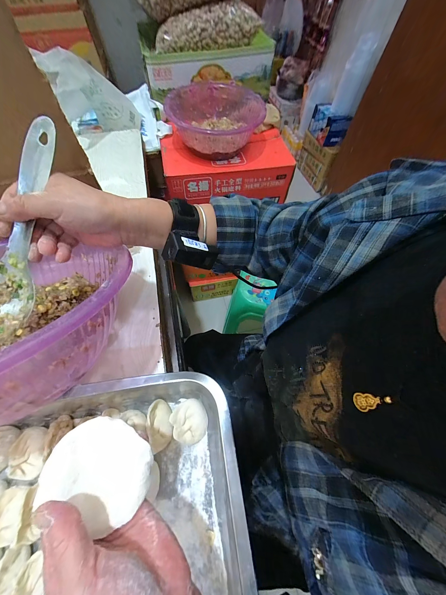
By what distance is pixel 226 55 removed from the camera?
2.322ft

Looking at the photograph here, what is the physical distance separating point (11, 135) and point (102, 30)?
111.1 cm

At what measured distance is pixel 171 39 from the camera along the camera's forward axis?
2.226ft

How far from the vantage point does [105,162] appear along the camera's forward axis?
593mm

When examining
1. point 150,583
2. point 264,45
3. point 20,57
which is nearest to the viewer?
point 150,583

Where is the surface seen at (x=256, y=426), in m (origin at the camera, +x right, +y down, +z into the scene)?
(0.051, 0.199, 0.339)

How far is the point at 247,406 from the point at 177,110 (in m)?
0.937

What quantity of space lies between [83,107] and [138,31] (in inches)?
16.30

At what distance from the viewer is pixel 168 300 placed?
439mm

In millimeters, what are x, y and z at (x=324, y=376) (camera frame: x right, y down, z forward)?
(96, 75, 206)

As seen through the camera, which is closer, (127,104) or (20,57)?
(20,57)

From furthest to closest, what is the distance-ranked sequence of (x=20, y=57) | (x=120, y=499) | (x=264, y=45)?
1. (x=264, y=45)
2. (x=20, y=57)
3. (x=120, y=499)

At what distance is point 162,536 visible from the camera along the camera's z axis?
16.8cm

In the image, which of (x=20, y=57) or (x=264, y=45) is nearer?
(x=20, y=57)

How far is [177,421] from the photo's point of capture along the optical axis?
0.274 meters

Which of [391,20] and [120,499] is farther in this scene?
[391,20]

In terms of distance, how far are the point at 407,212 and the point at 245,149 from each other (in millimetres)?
725

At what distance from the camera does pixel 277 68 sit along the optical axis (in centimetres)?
182.5

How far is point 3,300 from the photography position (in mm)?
223

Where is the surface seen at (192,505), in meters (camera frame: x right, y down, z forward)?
(-0.036, 0.245, 0.257)

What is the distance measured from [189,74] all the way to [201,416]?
3.299 ft

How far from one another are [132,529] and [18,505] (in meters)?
0.178

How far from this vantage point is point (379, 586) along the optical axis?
0.130 meters
